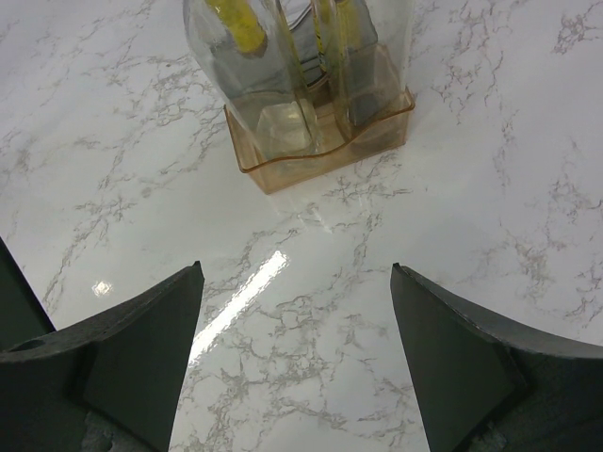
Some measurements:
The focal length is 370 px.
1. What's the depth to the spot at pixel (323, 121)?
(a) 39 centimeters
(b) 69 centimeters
a
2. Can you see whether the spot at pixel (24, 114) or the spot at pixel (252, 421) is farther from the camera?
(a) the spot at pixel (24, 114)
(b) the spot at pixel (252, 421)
a
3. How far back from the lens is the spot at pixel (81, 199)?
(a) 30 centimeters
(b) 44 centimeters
b
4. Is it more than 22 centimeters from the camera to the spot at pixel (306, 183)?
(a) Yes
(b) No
a
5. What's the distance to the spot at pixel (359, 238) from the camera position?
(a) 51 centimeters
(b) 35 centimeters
b
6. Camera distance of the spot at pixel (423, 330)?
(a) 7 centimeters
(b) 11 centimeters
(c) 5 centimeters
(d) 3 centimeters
b
